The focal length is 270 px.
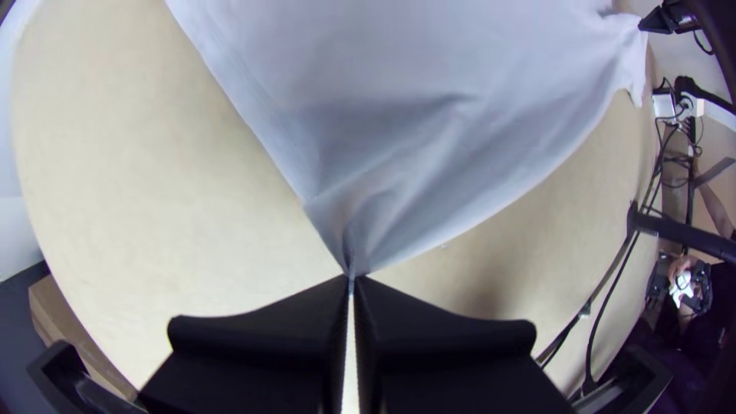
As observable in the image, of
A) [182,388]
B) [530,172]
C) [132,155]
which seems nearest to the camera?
[182,388]

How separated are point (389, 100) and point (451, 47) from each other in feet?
0.21

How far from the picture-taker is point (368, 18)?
13.5cm

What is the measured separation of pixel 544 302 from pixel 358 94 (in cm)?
24.9

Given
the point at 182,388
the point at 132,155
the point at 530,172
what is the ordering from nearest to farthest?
1. the point at 182,388
2. the point at 132,155
3. the point at 530,172

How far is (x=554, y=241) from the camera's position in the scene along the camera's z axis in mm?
187

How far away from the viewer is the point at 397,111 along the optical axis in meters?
0.15

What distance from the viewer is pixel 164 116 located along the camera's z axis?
124 millimetres

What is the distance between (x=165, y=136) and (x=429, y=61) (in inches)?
6.73

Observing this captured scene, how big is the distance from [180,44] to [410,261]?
20.6 centimetres

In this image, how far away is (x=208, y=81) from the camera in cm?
12.6

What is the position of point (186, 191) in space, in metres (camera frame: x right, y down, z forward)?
(-0.096, -0.011, 0.134)

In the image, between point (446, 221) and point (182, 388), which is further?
point (446, 221)

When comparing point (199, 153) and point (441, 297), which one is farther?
point (441, 297)

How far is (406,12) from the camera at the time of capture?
0.453 feet

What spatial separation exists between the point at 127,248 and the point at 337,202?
14.8cm

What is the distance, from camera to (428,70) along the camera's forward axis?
0.482 ft

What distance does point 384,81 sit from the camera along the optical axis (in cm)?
14.4

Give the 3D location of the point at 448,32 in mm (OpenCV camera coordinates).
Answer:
(68, -124, 145)

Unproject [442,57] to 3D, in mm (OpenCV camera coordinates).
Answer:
(60, -101, 147)

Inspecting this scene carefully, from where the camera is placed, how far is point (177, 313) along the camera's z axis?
14.2 cm

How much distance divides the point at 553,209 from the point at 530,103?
0.306 feet

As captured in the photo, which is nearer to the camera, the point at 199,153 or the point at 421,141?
the point at 199,153
